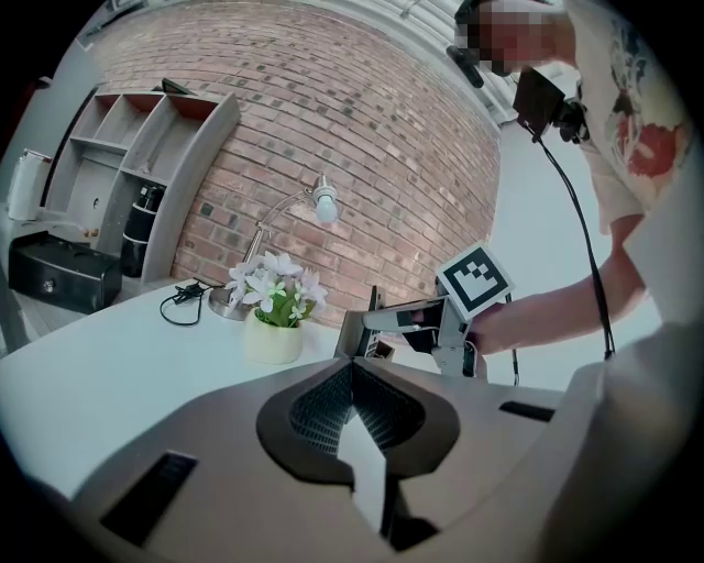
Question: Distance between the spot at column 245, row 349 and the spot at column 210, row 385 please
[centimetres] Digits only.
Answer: 9.8

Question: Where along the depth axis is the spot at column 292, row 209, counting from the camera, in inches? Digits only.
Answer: 20.0

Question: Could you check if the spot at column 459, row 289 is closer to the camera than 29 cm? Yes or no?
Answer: yes

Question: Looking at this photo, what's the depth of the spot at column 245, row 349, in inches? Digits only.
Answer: 10.3

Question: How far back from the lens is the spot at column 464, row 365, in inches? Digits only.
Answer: 6.4

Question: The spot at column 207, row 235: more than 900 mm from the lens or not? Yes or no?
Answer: no

